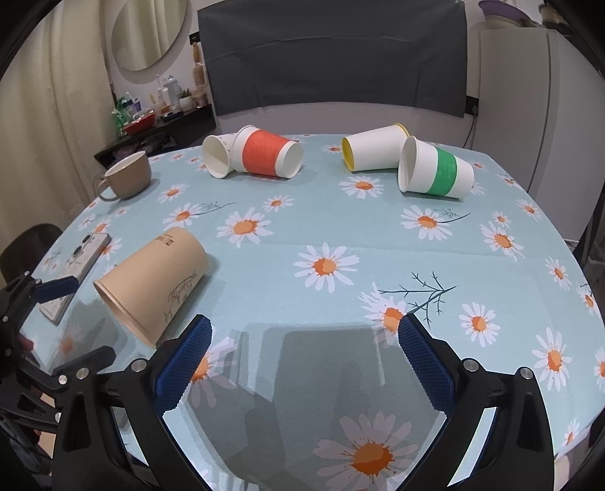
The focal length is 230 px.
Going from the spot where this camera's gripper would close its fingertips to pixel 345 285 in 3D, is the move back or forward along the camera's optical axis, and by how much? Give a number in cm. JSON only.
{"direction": "forward", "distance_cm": 5.3}

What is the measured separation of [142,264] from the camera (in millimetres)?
137

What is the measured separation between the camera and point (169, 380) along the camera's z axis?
6.6 cm

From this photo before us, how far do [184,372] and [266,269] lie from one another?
12.9cm

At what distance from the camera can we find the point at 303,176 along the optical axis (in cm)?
32.3

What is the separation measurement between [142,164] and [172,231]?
299 millimetres

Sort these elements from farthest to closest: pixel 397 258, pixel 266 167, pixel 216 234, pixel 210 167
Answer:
1. pixel 210 167
2. pixel 266 167
3. pixel 216 234
4. pixel 397 258

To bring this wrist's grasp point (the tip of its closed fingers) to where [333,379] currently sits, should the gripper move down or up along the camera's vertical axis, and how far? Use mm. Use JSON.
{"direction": "down", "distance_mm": 44}

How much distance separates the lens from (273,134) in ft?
0.983

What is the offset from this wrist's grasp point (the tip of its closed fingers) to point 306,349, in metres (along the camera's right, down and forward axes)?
(0.002, 0.029, 0.017)

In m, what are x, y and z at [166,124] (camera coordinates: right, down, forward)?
(-0.559, -0.525, 0.734)

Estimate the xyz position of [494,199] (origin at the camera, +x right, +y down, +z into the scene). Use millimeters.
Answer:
(294, -79, 259)

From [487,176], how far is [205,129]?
107.9cm

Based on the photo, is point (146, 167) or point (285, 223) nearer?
point (285, 223)

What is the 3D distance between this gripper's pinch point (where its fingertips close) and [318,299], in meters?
0.047

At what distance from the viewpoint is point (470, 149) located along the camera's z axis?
0.797 metres

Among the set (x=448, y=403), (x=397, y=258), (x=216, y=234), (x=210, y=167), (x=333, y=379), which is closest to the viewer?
(x=448, y=403)

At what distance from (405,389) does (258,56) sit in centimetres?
111.7

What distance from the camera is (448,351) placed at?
0.072 meters

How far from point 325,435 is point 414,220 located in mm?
222

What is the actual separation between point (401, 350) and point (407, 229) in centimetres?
13.1

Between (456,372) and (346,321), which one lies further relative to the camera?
(346,321)

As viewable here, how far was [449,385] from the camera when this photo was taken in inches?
2.27

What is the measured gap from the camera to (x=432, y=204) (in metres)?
0.253

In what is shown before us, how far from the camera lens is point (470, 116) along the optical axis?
27.40 inches

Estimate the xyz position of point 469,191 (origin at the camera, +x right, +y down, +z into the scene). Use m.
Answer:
(0.213, -0.077, 0.234)

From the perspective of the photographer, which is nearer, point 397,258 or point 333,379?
point 333,379
